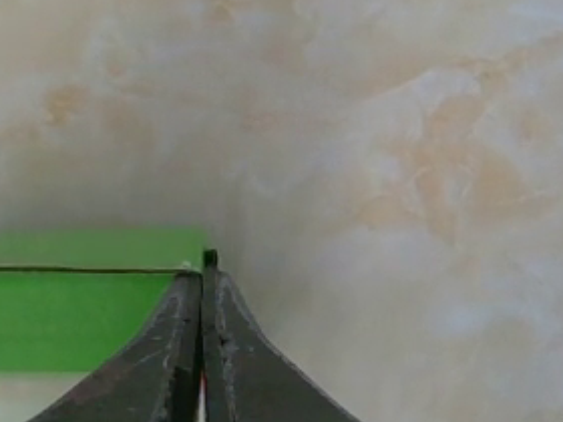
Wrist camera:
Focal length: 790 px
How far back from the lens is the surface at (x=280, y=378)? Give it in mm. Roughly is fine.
94

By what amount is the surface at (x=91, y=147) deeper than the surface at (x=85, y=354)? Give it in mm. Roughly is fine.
98

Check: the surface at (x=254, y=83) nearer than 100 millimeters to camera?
Nope

